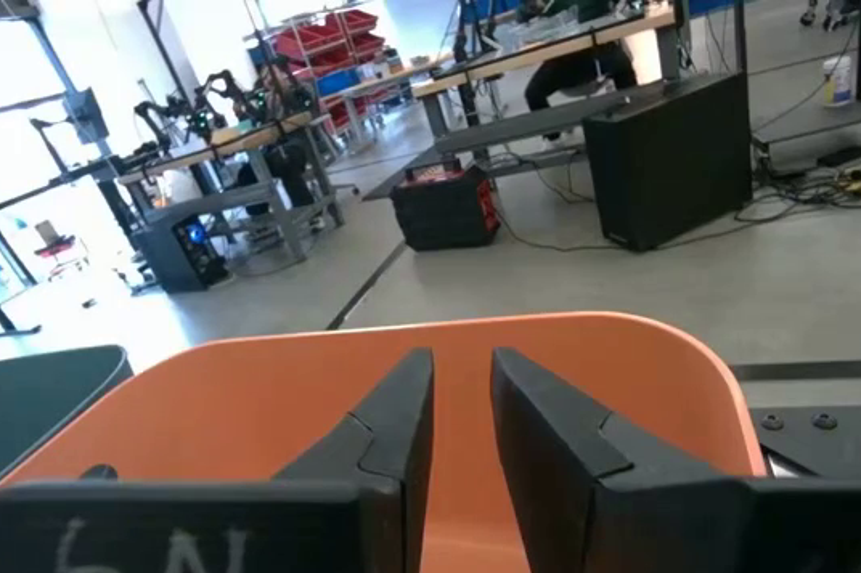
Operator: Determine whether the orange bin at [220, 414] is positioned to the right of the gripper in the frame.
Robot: No
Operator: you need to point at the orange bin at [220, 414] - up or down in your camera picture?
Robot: Down
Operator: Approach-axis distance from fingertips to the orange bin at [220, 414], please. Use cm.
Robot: 15.3 cm
